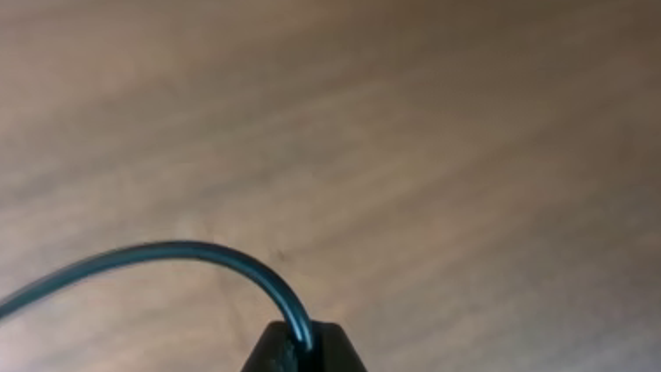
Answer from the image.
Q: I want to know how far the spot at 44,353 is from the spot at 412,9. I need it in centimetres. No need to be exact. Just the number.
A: 34
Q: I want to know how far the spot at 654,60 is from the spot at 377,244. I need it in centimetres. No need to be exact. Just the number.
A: 28
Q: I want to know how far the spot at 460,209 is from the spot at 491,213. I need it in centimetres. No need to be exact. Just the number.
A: 2
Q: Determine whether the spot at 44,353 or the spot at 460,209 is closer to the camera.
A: spot at 44,353
